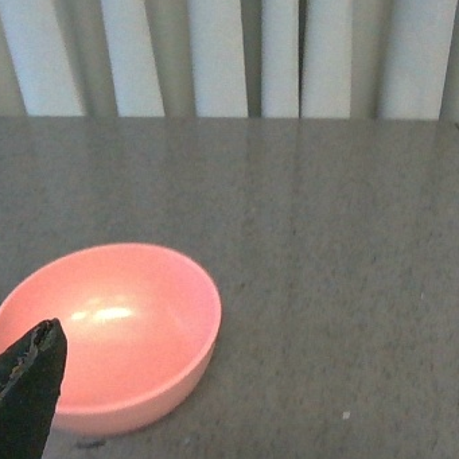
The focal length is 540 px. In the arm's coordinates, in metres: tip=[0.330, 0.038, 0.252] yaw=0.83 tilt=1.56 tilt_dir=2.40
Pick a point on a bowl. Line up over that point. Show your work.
Bowl: at (129, 326)
Where the gripper would land: below the image
Gap right in the image ~ -0.084 m
Gap up in the image ~ 0.205 m
Image right, in the arm's axes = (cos(yaw), sin(yaw)) = (cos(0.83), sin(0.83)) = (0.675, 0.738)
Image up, in the arm's axes = (-sin(yaw), cos(yaw)) = (-0.738, 0.675)
Move = gap right * image right + gap up * image up = -0.084 * (0.675, 0.738) + 0.205 * (-0.738, 0.675) = (-0.208, 0.076) m
New position = tip + move = (0.330, 0.038) + (-0.208, 0.076) = (0.122, 0.114) m
Length of the move = sqrt((-0.208)**2 + 0.076**2) = 0.221 m
Lined up before the move (within 0.02 m)? 0.221 >= 0.02, so no
